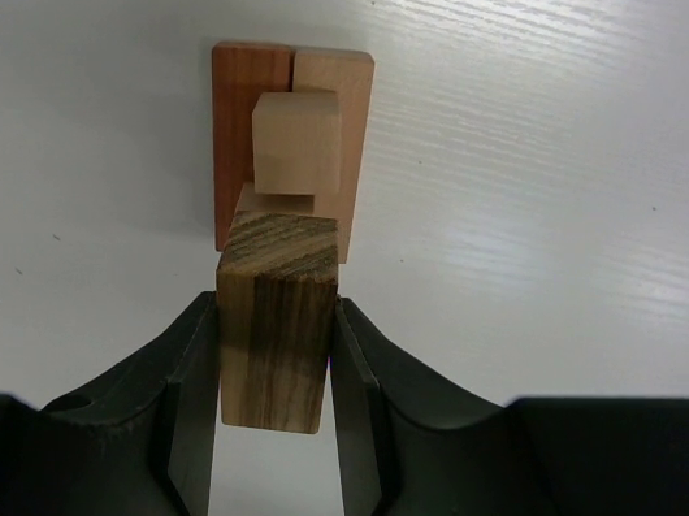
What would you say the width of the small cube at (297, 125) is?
approx. 2.9cm
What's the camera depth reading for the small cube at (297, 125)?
approx. 17.0cm
